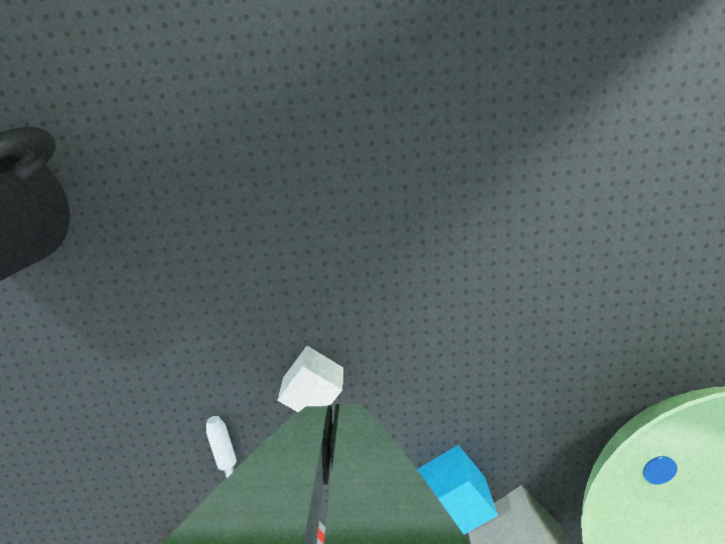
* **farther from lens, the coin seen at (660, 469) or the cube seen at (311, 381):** the coin
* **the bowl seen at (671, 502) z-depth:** 37.1 cm
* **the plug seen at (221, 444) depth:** 34.0 cm
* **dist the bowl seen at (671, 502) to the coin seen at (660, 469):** 3.5 cm
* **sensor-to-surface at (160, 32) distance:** 26.8 cm
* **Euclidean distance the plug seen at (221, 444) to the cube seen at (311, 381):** 8.9 cm
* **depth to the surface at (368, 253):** 31.0 cm
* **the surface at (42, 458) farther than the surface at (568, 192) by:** 5.9 cm
